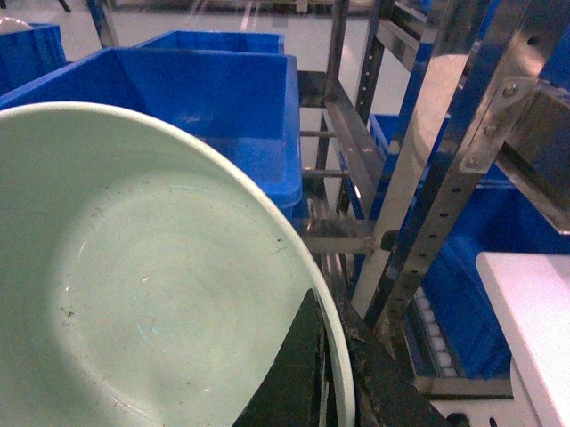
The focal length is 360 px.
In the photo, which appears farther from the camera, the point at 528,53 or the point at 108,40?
the point at 108,40

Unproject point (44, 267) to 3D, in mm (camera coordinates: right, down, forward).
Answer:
(-81, 15, 114)

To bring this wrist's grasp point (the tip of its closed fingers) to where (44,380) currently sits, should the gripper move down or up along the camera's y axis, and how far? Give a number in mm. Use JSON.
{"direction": "down", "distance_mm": 29}

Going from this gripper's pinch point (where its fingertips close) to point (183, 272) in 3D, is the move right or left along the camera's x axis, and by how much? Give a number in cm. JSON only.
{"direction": "left", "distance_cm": 4.4}

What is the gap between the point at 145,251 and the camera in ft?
0.379

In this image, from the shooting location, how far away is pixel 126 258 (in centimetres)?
11.7

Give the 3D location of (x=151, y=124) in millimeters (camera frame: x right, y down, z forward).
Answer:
(-32, -22, 79)

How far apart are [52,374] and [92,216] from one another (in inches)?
2.12

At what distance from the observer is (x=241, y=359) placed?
0.111m

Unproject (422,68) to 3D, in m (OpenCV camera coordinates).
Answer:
(0.135, -0.159, 0.370)

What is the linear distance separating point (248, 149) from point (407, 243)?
362 mm

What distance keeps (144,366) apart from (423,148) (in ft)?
1.284

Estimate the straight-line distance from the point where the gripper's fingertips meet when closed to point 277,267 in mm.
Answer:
17

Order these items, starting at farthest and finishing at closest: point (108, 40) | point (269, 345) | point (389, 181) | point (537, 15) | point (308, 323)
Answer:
point (108, 40), point (389, 181), point (537, 15), point (269, 345), point (308, 323)

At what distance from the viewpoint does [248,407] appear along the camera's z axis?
0.202 ft

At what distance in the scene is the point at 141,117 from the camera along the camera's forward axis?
0.078 metres

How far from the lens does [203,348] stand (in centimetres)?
11.6

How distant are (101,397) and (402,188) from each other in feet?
1.386

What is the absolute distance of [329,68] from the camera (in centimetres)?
106.8

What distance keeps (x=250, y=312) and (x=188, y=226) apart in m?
0.033

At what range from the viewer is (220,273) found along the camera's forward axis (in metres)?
0.112

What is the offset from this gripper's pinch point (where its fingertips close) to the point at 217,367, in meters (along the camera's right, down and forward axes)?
(-0.033, 0.024, 0.012)

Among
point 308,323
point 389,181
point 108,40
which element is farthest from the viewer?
point 108,40

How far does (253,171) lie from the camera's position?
2.175 feet

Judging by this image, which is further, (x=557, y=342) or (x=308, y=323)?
(x=557, y=342)

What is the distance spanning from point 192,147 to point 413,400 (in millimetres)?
69

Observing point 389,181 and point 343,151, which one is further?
point 343,151
